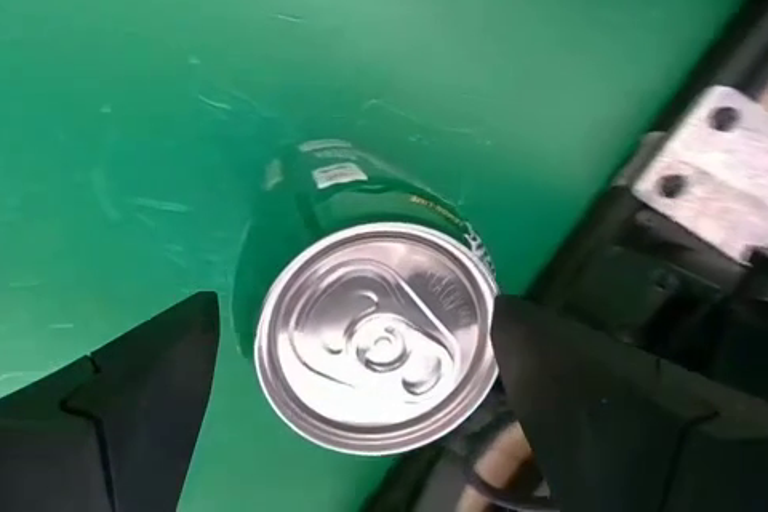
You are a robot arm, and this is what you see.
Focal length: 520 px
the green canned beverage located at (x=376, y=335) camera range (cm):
11.3
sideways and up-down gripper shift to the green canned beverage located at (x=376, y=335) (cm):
right 0.4; down 0.6
